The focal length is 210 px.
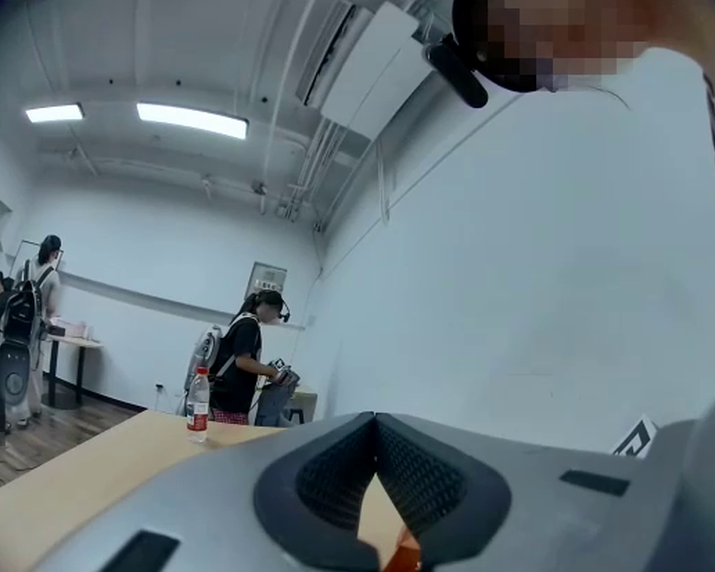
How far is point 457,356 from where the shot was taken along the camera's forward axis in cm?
65.9

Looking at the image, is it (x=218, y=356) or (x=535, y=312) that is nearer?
(x=535, y=312)

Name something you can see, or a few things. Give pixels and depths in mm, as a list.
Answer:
- bottle (197,405): 498 mm

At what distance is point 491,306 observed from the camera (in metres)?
0.595

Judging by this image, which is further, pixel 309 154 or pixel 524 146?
pixel 309 154

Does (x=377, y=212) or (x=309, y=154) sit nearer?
(x=377, y=212)

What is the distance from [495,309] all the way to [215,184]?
3329 millimetres

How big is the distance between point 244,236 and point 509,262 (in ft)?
10.353

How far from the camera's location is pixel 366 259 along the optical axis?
1.643 m

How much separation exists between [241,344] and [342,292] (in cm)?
102.5

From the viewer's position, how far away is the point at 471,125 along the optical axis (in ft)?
2.819

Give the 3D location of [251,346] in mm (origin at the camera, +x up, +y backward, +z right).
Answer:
(-359, -1183, -652)

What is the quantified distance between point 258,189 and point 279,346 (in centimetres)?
201.1

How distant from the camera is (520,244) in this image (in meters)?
0.546

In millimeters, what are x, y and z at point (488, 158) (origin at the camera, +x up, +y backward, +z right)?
(560, -737, 540)

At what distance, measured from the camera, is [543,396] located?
14.28 inches

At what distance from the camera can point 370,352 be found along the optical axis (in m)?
1.218

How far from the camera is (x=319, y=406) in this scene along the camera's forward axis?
1.840 metres
